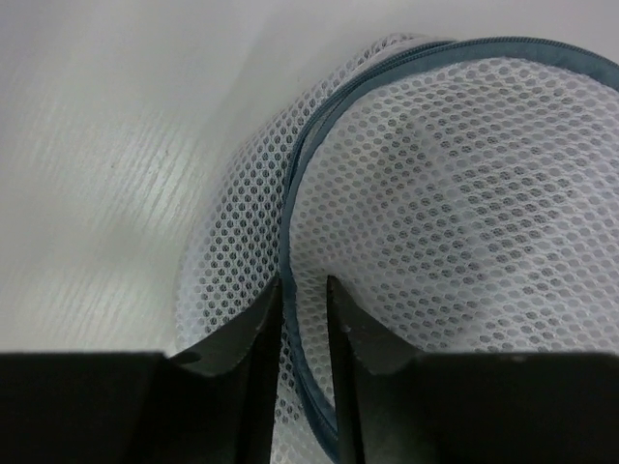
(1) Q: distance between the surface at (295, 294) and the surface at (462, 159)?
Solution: 79 millimeters
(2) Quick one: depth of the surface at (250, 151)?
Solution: 157 millimeters
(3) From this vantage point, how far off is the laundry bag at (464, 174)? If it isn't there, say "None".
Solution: 131 millimeters
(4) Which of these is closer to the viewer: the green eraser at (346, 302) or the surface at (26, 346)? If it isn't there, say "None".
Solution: None
